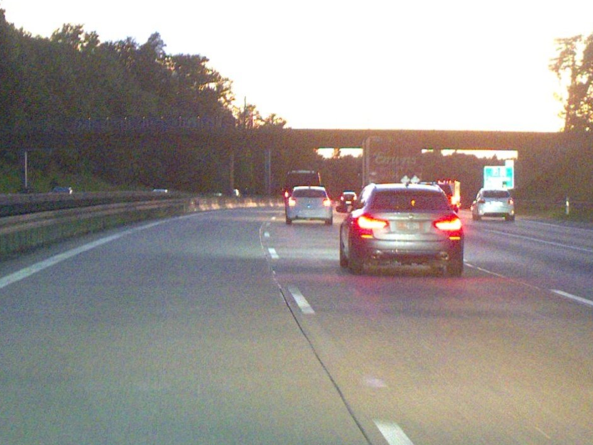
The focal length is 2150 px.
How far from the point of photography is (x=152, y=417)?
13465mm

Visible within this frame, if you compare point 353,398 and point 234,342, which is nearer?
point 353,398

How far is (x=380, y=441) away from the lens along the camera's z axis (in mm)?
12353

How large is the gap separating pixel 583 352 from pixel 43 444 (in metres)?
8.21

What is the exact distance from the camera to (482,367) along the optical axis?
17.4 meters

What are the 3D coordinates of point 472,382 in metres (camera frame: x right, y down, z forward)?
(1.31, 1.18, 16.05)

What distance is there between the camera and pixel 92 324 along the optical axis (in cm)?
2153

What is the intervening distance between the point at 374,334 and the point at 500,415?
6945 mm

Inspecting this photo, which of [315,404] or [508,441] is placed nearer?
[508,441]

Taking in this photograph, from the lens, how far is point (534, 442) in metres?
12.6

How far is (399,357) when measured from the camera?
18.3m

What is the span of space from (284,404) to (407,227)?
19.0 metres

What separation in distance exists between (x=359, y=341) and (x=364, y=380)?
3771mm

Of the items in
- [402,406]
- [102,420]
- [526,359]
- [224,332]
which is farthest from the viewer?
[224,332]

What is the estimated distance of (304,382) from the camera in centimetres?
1573

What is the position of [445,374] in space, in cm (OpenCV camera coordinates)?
(115, 116, 1672)

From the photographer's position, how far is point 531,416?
13873 mm

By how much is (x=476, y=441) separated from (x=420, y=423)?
0.89 metres

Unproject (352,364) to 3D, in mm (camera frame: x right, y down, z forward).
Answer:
(452, 1138, 17369)

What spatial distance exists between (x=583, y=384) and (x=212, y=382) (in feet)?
9.12

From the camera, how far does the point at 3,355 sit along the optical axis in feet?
58.4

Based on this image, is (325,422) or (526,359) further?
(526,359)

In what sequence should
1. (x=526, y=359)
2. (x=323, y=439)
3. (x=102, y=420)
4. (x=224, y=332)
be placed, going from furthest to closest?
(x=224, y=332) > (x=526, y=359) > (x=102, y=420) > (x=323, y=439)
